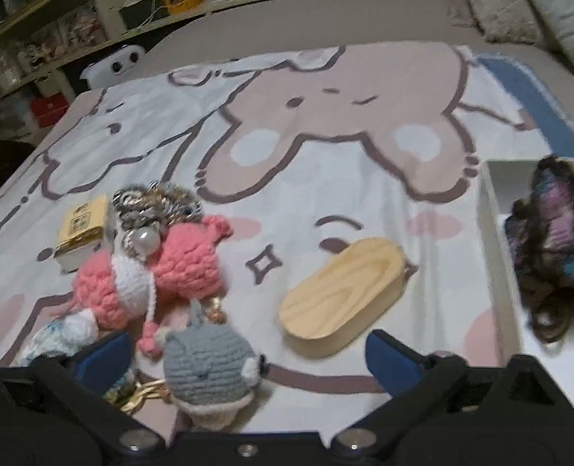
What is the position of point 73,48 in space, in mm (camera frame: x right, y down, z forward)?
(-828, -747, 1160)

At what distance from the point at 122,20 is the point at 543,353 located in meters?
1.417

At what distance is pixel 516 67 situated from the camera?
16.06 inches

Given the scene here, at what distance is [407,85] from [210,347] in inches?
14.95

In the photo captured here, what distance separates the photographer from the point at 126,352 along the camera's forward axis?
11.6cm

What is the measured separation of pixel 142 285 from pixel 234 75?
41.5cm

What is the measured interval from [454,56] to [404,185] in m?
0.276

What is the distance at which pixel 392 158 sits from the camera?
0.325 m

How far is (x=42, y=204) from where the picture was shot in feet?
1.281

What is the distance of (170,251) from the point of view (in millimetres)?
237

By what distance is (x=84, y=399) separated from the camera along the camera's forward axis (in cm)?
6.0

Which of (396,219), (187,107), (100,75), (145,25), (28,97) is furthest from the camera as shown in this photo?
(28,97)

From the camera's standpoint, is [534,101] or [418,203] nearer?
[418,203]

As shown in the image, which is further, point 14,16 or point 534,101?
point 14,16

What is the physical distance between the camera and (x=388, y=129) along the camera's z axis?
35.8cm

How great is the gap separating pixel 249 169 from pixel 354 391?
235 mm

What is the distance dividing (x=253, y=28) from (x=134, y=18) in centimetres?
61.6

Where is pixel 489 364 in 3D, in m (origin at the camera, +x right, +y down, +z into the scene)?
(0.118, 0.073, 0.180)

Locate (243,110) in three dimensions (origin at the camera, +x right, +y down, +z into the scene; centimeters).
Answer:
(-5.3, -15.3, 44.5)

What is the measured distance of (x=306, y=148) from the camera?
0.364 metres

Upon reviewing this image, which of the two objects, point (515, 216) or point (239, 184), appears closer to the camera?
point (515, 216)

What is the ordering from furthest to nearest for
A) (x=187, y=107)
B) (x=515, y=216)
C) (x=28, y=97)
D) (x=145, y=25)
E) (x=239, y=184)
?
(x=28, y=97), (x=145, y=25), (x=187, y=107), (x=239, y=184), (x=515, y=216)

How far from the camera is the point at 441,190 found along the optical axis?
0.287m
